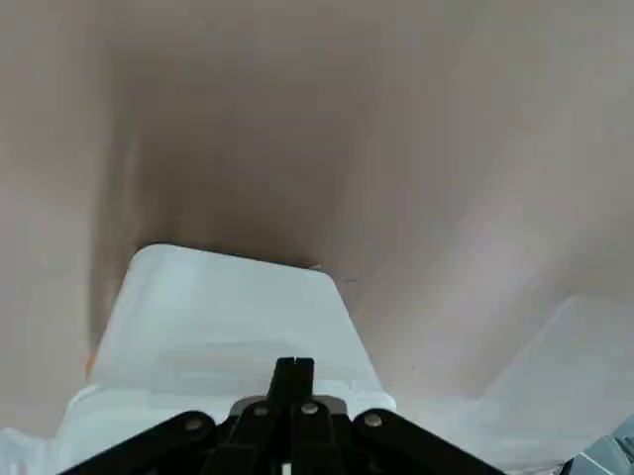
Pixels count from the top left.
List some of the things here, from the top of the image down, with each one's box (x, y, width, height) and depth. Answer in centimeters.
1. white plastic container: [29, 245, 366, 229]; 17.6 cm
2. translucent plastic bag: [444, 296, 190, 175]; 45.4 cm

